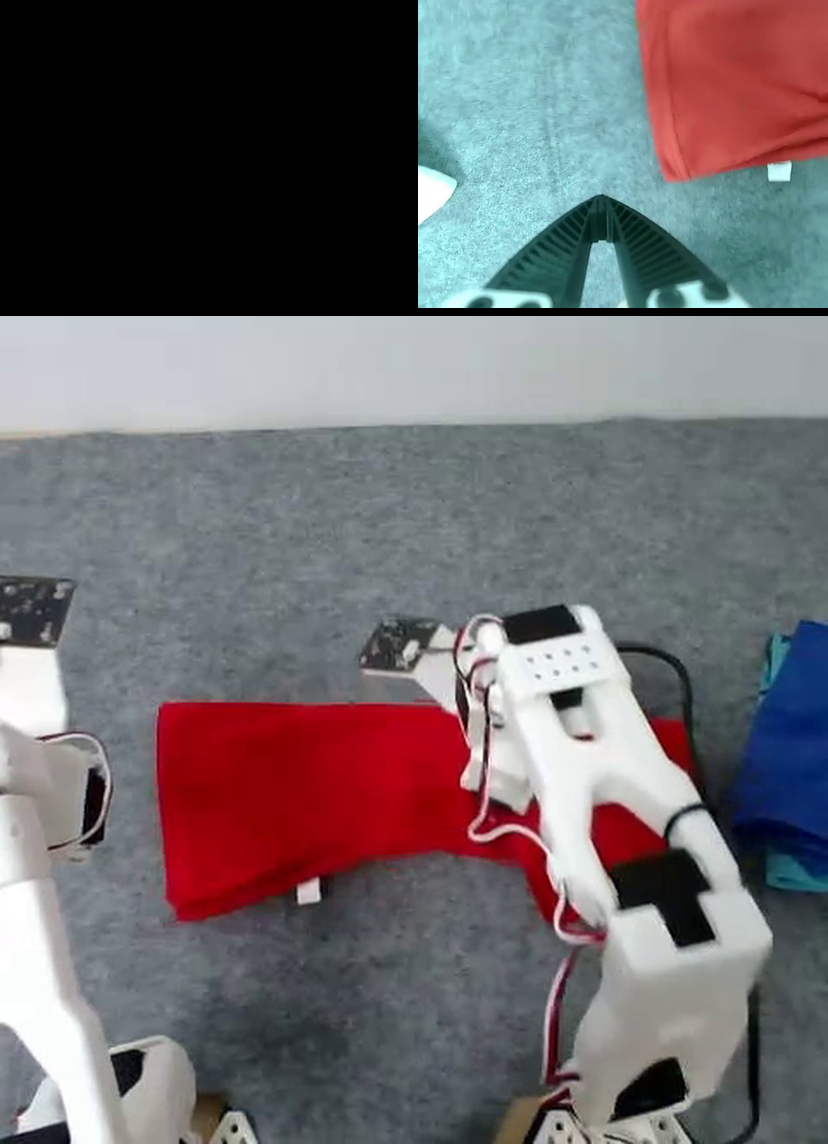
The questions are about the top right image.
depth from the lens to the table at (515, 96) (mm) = 223
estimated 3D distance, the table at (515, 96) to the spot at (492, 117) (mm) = 25
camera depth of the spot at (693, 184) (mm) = 231
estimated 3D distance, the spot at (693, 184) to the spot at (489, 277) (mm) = 195
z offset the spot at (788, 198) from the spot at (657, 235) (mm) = 127
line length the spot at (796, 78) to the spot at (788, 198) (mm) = 92
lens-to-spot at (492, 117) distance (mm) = 228
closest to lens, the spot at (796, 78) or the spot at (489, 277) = spot at (796, 78)
